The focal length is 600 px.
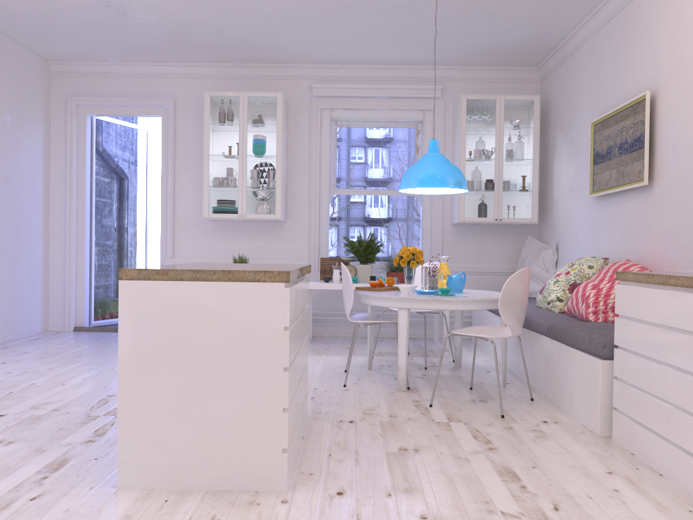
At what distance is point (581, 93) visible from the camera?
17.5ft

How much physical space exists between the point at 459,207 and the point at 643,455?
373 cm

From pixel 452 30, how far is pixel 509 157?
4.70 ft

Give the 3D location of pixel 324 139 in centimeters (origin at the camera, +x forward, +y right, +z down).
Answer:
(656, -24, -131)

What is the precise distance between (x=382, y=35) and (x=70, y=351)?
4.02 m

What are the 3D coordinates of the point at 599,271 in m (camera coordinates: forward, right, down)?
(4.13, 1.75, 0.08)

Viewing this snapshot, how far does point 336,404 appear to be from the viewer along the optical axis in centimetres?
361

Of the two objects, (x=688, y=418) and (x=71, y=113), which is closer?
(x=688, y=418)

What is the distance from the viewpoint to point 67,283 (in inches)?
258

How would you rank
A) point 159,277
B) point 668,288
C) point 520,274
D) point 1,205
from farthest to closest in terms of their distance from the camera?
point 1,205 → point 520,274 → point 668,288 → point 159,277

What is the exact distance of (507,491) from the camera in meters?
2.33

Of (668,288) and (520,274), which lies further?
(520,274)

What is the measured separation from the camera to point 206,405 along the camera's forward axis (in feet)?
7.51

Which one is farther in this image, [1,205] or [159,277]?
[1,205]

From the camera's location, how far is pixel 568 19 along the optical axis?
5138 mm

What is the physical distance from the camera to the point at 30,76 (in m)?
6.14

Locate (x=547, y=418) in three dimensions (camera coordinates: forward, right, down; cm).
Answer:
(337, 113, 89)

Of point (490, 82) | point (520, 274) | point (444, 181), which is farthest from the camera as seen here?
point (490, 82)

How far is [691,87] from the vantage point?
3.60m

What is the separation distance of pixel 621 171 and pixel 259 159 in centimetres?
342

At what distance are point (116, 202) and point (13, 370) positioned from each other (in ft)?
10.1

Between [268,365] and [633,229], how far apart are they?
3176 millimetres

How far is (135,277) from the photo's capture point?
2.29 metres
